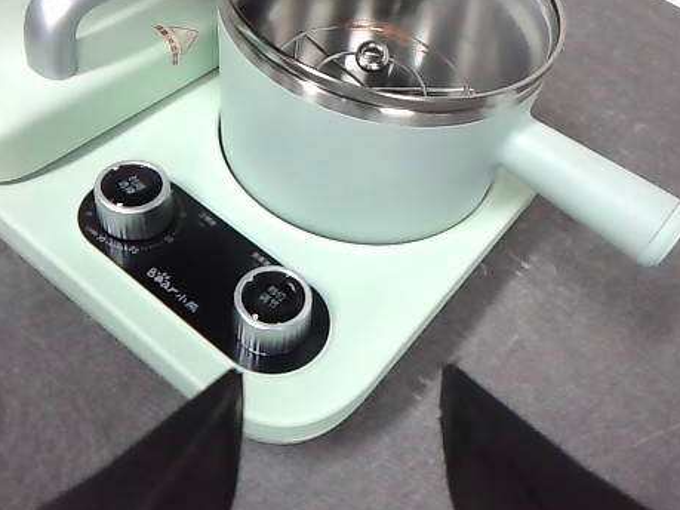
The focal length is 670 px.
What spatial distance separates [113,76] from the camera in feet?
1.074

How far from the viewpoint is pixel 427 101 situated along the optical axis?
25.7cm

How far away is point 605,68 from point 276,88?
375 mm

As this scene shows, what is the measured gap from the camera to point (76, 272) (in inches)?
11.61

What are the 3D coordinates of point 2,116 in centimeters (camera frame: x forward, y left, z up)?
(29.9, 15.2, 6.2)

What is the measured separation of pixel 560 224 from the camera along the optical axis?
431mm

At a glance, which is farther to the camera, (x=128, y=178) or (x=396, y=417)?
(x=396, y=417)

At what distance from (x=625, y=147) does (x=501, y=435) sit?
44.7 cm

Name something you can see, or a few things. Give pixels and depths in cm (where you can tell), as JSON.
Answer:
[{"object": "mint-green steamer pot", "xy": [344, 165], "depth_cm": 28.4}, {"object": "glass lid", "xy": [507, 0]}]

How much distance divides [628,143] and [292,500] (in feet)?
1.163

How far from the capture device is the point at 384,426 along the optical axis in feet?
1.088

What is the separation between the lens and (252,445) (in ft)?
1.038

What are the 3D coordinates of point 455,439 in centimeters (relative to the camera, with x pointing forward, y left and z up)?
(10.9, -1.9, -3.0)

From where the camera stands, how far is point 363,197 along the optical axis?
0.299m

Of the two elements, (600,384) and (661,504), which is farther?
(600,384)

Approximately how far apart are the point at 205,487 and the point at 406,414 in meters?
0.250

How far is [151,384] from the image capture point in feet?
1.074

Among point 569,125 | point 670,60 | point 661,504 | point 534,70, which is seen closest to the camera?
point 534,70
